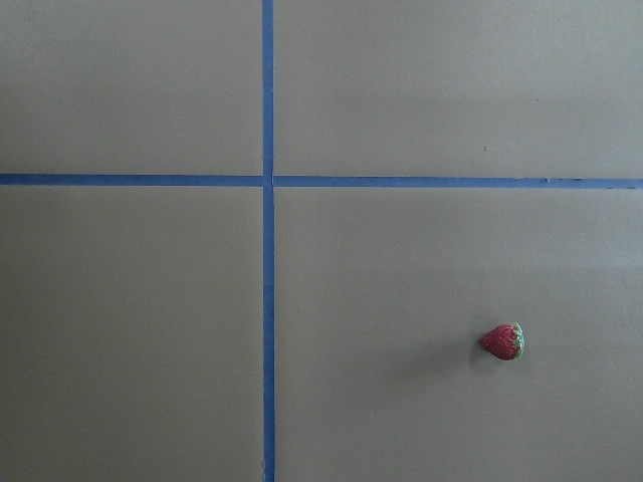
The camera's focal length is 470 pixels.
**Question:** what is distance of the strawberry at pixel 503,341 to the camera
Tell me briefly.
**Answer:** From the lens, the strawberry at pixel 503,341 is about 41.0 cm away.

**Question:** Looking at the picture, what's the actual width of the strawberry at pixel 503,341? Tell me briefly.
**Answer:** The strawberry at pixel 503,341 measures 3.6 cm across.

